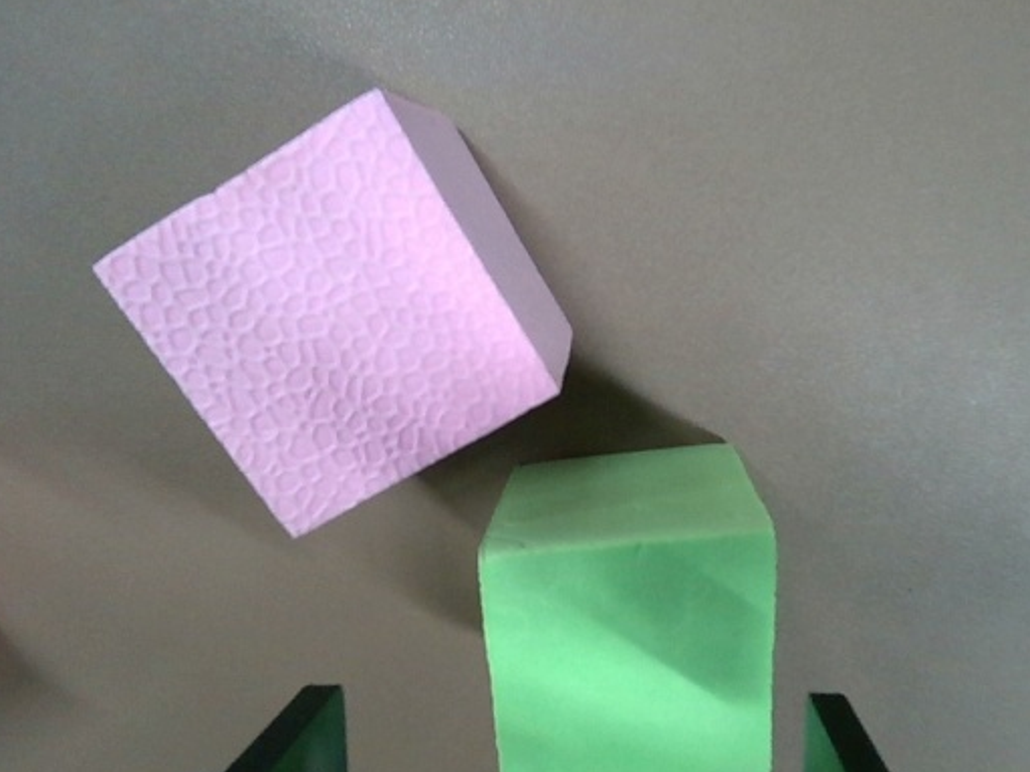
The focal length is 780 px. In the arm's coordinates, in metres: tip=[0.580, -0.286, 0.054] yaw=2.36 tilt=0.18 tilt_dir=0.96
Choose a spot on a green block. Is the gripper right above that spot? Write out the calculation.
Green block: pixel (625, 563)
Where the gripper would land: (576, 731)
Offset right in the image ≈ 0.011 m
Offset up in the image ≈ 0.040 m
Image right, in the arm's axes = (cos(yaw), sin(yaw)) = (cos(2.36), sin(2.36)) = (-0.710, 0.704)
Image up, in the arm's axes = (-sin(yaw), cos(yaw)) = (-0.704, -0.710)
Move = offset right * image right + offset up * image up = 0.011 * (-0.710, 0.704) + 0.040 * (-0.704, -0.710) = (-0.036, -0.021) m
New position = tip + move = (0.580, -0.286) + (-0.036, -0.021) = (0.544, -0.307) m
Length of the move = sqrt((-0.036)^2 + (-0.021)^2) = 0.042 m
Lined up (within 0.02 m)? 0.042 >= 0.02, so no
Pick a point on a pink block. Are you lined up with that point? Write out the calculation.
Pink block: pixel (347, 307)
Where the gripper would land: (576, 731)
Offset right in the image ≈ -0.035 m
Offset up in the image ≈ 0.089 m
Image right, in the arm's axes = (cos(yaw), sin(yaw)) = (cos(2.36), sin(2.36)) = (-0.710, 0.704)
Image up, in the arm's axes = (-sin(yaw), cos(yaw)) = (-0.704, -0.710)
Move = offset right * image right + offset up * image up = -0.035 * (-0.710, 0.704) + 0.089 * (-0.704, -0.710) = (-0.038, -0.088) m
New position = tip + move = (0.580, -0.286) + (-0.038, -0.088) = (0.542, -0.374) m
Length of the move = sqrt((-0.038)^2 + (-0.088)^2) = 0.096 m
Lined up (within 0.02 m)? 0.096 >= 0.02, so no
